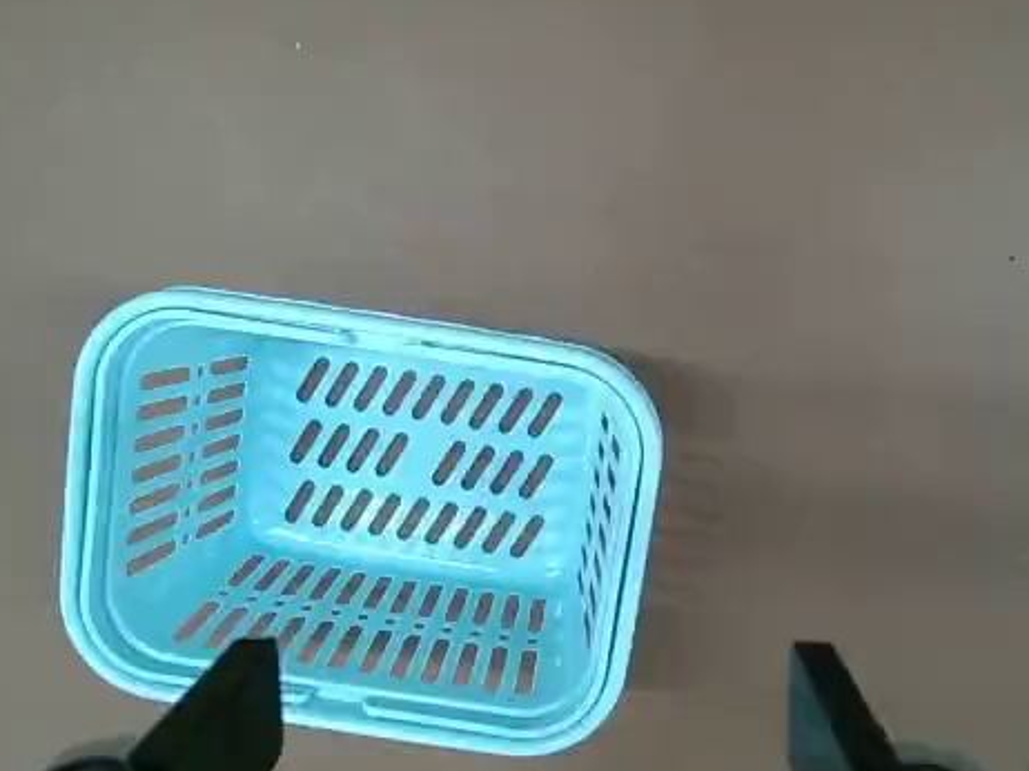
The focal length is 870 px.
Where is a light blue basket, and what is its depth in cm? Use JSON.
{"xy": [410, 498], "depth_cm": 65.1}
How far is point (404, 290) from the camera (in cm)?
63.5
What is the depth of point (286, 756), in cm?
68.1
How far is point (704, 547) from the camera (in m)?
0.652
